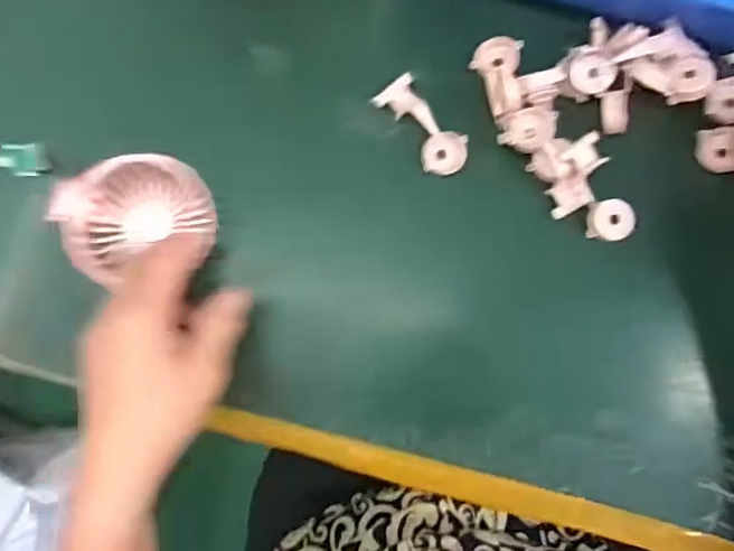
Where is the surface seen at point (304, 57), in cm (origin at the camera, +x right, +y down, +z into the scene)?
(-4.6, -16.3, 46.6)

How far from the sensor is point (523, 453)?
418mm

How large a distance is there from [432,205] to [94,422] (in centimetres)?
26.6

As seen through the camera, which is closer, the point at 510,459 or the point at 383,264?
the point at 510,459

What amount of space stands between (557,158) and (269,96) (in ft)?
0.711

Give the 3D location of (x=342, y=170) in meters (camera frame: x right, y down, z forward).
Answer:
(-0.018, -0.080, 0.475)

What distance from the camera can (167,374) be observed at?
1.193 ft

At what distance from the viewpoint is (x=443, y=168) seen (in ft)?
1.419

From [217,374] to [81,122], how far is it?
24.3 centimetres

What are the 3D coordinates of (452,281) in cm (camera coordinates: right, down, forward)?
(6.3, 0.5, 46.0)

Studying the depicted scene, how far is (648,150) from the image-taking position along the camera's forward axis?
0.433m

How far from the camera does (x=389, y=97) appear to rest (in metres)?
0.432

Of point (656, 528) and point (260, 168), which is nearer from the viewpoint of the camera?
point (656, 528)

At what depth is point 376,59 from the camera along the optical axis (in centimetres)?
46.2

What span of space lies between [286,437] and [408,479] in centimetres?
8.8

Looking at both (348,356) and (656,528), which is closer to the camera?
(656,528)

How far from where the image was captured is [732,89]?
41.1 centimetres

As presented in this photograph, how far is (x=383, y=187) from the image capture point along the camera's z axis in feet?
1.539

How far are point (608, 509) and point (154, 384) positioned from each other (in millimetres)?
300

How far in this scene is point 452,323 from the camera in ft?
1.516

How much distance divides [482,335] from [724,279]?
16.8cm
